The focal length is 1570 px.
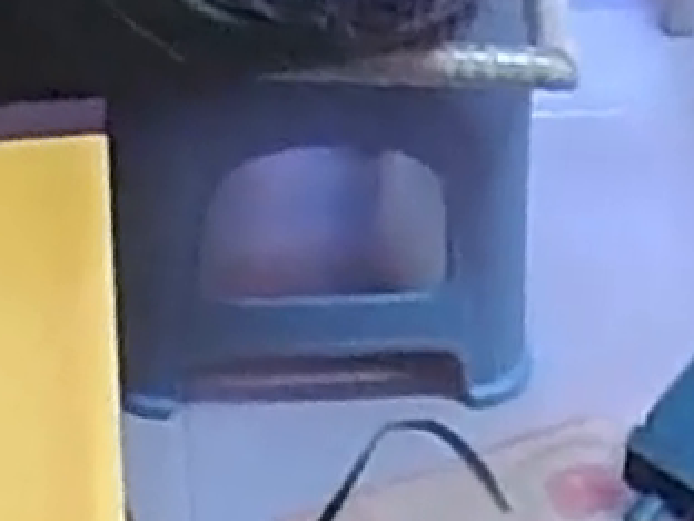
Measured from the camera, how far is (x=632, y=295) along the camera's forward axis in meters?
1.508

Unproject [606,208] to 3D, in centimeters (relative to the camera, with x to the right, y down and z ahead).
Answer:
(22.2, -4.4, 141.8)

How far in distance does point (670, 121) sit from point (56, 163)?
3.014 feet

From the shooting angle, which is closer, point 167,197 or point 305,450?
point 167,197

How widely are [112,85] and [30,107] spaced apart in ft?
0.245

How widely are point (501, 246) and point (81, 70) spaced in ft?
1.043

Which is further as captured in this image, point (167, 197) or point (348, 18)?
point (167, 197)

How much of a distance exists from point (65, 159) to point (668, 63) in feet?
3.006

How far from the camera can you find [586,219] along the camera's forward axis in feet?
4.635

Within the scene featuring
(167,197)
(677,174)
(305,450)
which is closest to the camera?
(167,197)

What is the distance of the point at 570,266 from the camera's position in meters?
1.440

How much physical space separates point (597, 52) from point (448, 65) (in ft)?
1.702

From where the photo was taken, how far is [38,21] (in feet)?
2.771

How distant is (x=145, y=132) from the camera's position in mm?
940

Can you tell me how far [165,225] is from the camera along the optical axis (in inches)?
39.67

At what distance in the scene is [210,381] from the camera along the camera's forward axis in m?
1.111

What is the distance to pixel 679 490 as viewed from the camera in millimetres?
768

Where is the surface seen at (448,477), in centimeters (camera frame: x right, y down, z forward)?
(5.1, 11.0, 80.5)

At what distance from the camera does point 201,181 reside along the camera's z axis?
0.987m

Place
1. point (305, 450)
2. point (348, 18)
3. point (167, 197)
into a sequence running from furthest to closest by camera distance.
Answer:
point (305, 450), point (167, 197), point (348, 18)

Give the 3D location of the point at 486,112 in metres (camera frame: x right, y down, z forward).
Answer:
(0.080, -0.086, 0.957)

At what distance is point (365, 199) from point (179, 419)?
0.736 feet

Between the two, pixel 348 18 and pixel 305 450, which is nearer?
pixel 348 18
